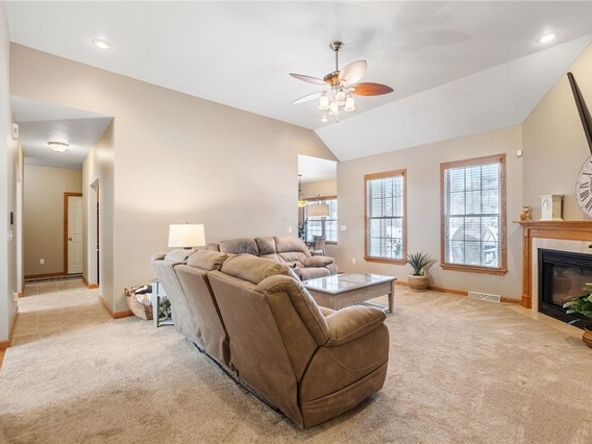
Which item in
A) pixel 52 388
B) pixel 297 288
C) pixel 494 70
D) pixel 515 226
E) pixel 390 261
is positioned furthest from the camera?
pixel 390 261

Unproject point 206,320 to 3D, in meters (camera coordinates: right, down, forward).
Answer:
(-0.70, 0.78, 2.51)

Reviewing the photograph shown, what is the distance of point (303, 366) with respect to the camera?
1.75 m

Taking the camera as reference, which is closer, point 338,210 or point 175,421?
point 175,421

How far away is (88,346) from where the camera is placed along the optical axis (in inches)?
129

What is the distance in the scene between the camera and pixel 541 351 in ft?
9.62

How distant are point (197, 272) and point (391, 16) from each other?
287cm

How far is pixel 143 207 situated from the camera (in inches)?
172

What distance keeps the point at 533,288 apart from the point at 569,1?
3447mm

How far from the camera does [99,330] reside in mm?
3731

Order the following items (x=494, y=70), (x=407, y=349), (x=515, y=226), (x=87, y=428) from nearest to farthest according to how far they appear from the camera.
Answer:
(x=87, y=428) < (x=407, y=349) < (x=494, y=70) < (x=515, y=226)

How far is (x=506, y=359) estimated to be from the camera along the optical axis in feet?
9.16

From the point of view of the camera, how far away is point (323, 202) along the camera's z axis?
10.2 m

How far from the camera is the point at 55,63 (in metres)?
3.80

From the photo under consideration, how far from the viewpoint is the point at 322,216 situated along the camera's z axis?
9136 mm

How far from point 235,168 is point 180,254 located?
284 cm

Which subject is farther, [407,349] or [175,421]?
[407,349]

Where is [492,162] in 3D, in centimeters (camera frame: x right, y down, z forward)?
(320, -97, 504)

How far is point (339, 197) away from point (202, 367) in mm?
5462

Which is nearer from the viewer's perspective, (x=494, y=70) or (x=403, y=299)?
(x=494, y=70)

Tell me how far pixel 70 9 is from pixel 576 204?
575cm

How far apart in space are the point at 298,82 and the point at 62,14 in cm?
260

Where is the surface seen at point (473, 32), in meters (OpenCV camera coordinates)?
(1.83, -1.94, 3.18)
